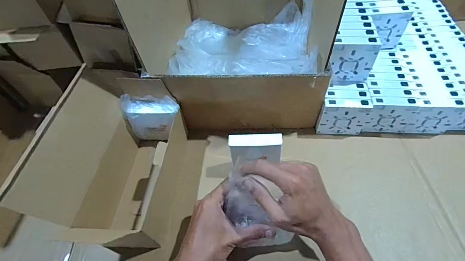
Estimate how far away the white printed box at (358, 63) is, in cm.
48.3
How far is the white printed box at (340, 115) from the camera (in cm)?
50.8
